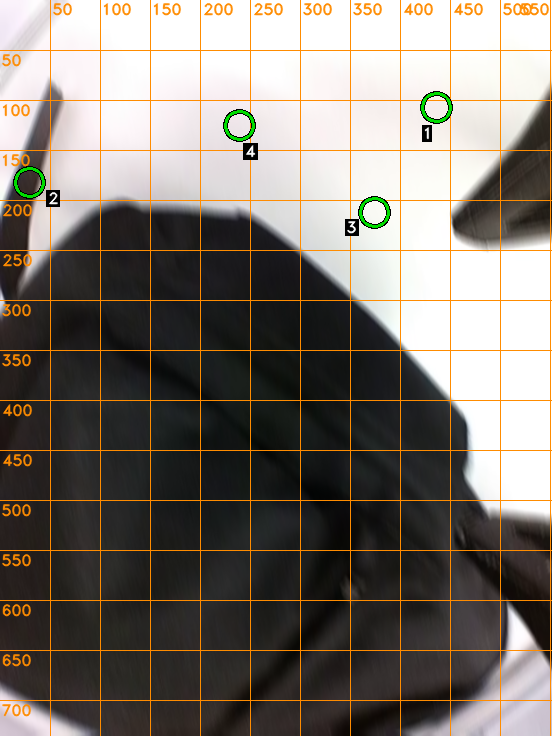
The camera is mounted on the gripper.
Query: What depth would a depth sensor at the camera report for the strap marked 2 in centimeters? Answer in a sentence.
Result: In this image, the depth of the strap marked 2 is roughly 22 cm.
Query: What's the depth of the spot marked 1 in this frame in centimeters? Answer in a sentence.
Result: The depth of the spot marked 1 is 21 cm.
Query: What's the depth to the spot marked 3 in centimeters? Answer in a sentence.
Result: The camera sees the spot marked 3 at a depth of 23 cm.
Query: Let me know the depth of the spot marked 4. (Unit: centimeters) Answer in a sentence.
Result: In camera coordinates, the spot marked 4 has a depth of 22 cm.
